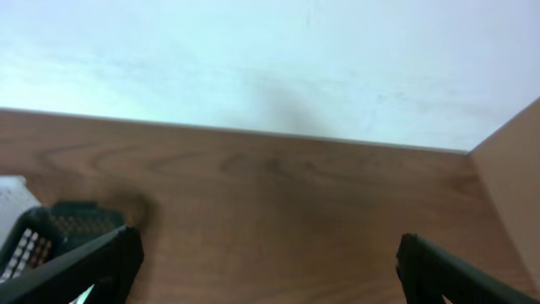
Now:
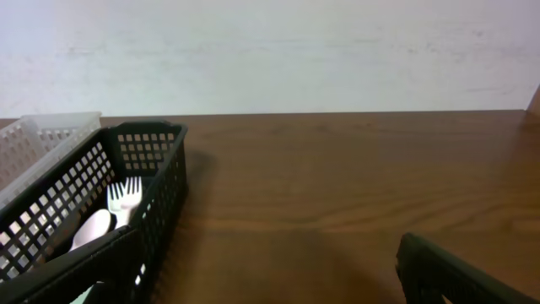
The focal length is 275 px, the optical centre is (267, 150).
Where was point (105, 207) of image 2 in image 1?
hidden
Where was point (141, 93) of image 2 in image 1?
[73, 100]
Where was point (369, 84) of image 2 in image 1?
[330, 117]
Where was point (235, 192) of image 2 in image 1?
[177, 263]
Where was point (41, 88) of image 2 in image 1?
out of view
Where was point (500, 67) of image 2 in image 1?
[459, 119]
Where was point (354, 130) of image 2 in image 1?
[304, 171]
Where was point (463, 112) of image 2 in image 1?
[413, 150]
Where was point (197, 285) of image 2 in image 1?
out of view
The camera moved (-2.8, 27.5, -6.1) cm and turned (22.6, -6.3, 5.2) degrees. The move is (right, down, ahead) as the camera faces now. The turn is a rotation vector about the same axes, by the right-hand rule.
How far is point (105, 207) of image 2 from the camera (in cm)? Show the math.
Same point in image 1: hidden, so can't triangulate
Estimated depth ≈ 36.2 cm
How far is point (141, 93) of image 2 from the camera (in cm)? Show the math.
Same point in image 1: (73, 100)
Lens distortion: small
Corrected for the turn = (73, 100) rotated by (-22.6, 6.3, -5.2) degrees = (114, 225)
Parallax in y = 225 − 93 = 132 px
Pixels from centre = 225 − 150 = 75 px
Depth = (focal length × move down − pixels from centre × move ahead) / parallax = (275 × 27.5 − 75 × (-6.1)) / 132 = (7562.5 − (-457.5)) / 132 = 8020 / 132 = 60.8 cm
